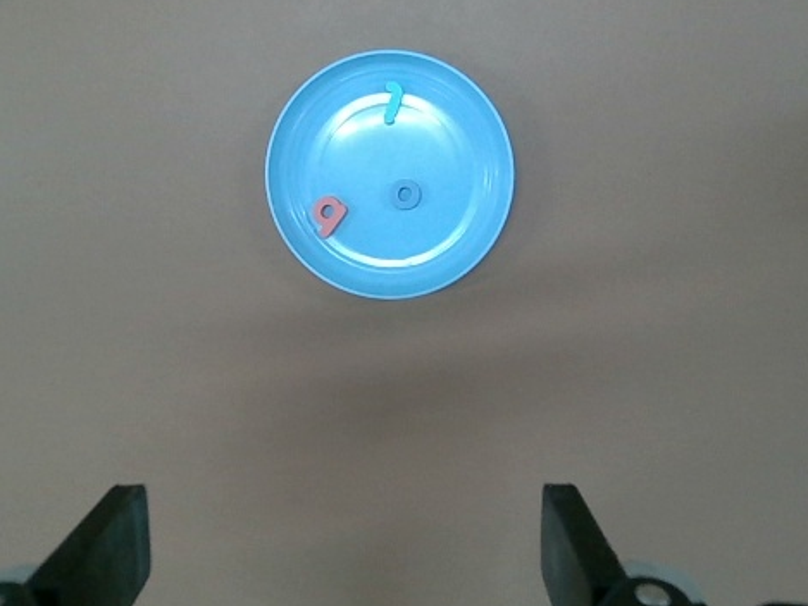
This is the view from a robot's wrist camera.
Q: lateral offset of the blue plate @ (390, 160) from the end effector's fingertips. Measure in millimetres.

right by 10mm

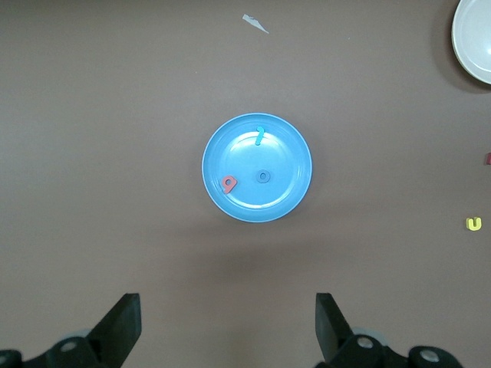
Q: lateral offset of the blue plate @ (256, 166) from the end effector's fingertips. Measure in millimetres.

right by 26mm

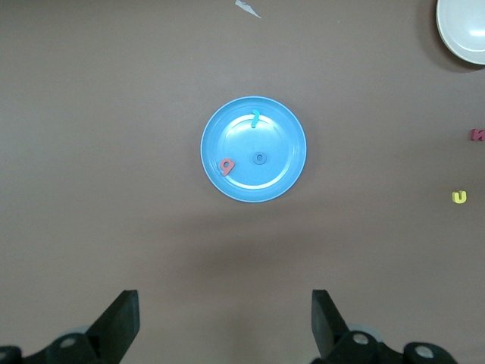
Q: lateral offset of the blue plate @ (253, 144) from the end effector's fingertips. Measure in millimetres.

right by 26mm

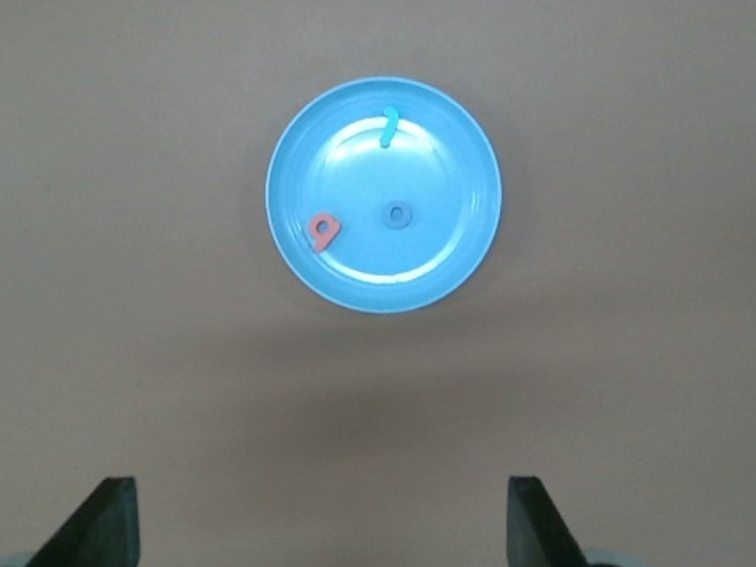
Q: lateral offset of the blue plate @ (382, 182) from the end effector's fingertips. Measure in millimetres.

right by 25mm

